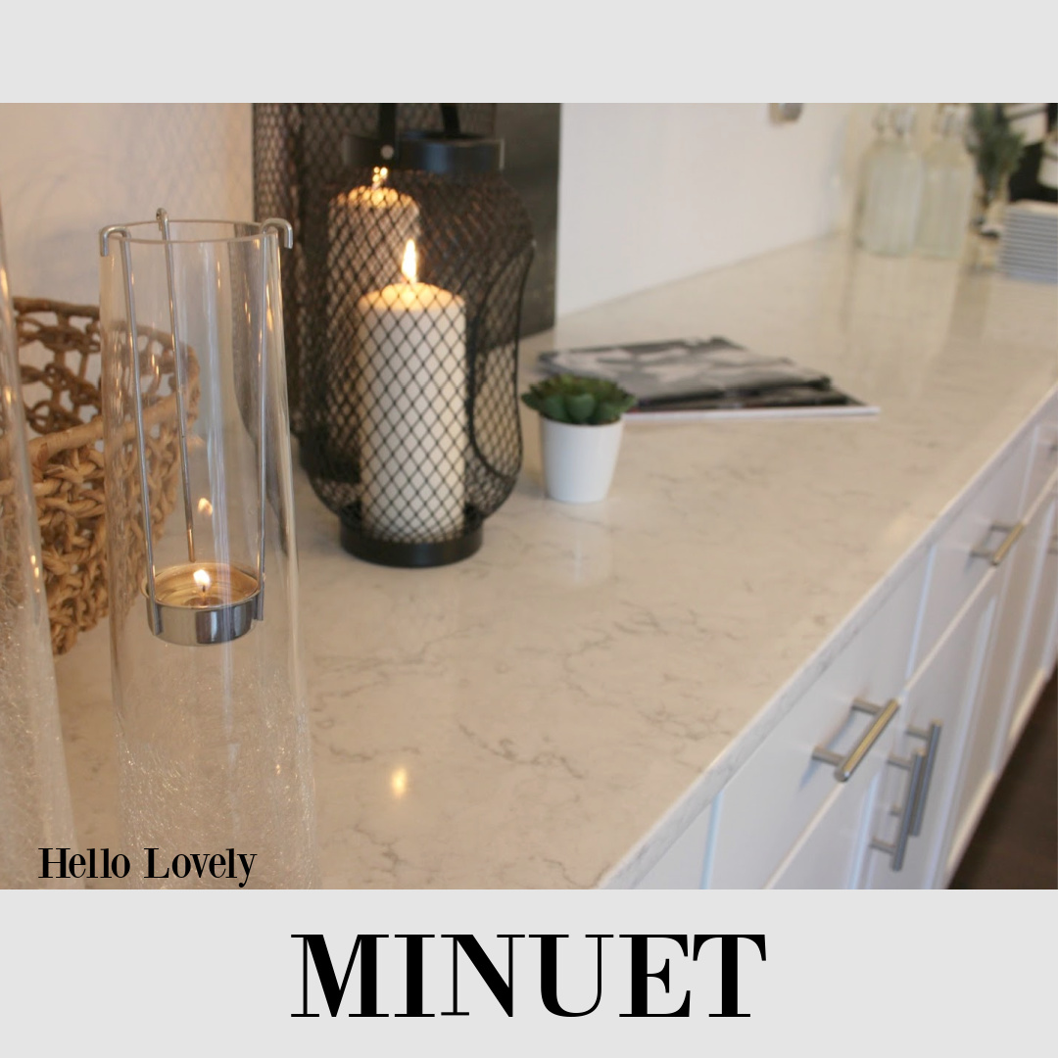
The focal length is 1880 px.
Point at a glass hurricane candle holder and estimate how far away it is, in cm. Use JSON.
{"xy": [206, 553], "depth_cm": 85.1}
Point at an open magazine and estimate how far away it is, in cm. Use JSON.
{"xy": [706, 379], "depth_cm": 163.9}
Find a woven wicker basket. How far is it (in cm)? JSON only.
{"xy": [80, 453], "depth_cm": 97.2}
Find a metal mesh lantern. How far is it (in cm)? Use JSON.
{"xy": [412, 343], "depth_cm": 118.7}
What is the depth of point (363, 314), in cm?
119.2
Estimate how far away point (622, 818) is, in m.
0.99
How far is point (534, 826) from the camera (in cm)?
98.7
